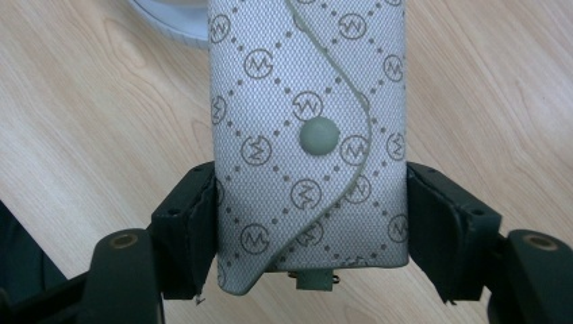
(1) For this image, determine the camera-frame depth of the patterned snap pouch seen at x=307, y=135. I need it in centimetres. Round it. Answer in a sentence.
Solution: The z-distance from the camera to the patterned snap pouch seen at x=307, y=135 is 7 centimeters.
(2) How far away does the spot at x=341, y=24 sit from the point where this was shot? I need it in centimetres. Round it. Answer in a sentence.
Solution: The spot at x=341, y=24 sits 7 centimeters from the camera.
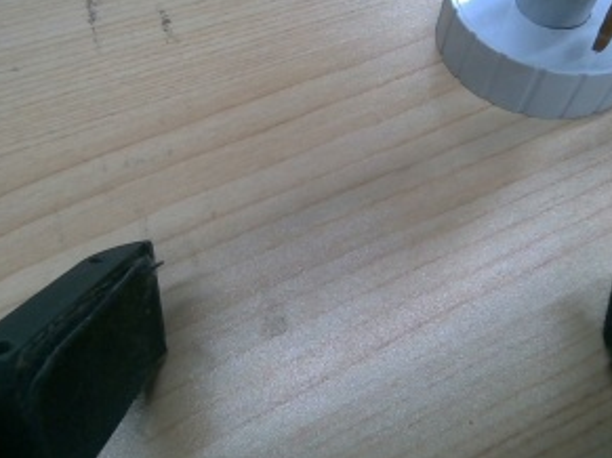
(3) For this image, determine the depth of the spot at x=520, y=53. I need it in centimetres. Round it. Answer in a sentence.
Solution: The z-distance from the camera to the spot at x=520, y=53 is 11 centimeters.
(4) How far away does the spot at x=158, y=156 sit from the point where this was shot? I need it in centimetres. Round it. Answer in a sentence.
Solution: The spot at x=158, y=156 sits 12 centimeters from the camera.
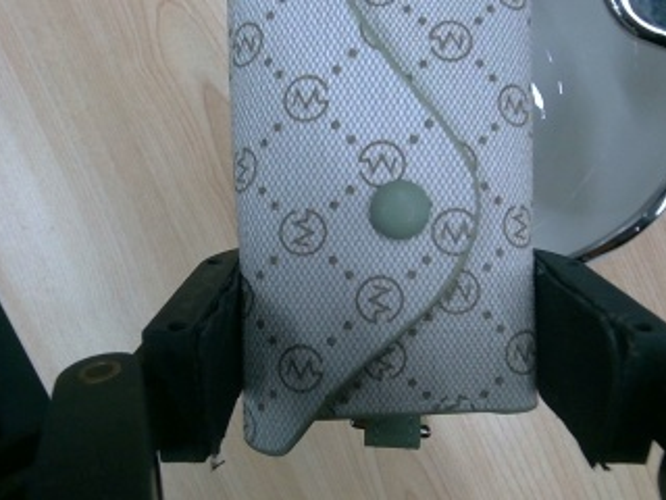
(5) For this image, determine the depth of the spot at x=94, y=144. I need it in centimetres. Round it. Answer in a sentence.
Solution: The z-distance from the camera to the spot at x=94, y=144 is 21 centimeters.
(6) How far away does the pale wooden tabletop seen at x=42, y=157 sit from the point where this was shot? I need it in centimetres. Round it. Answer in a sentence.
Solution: The pale wooden tabletop seen at x=42, y=157 sits 21 centimeters from the camera.
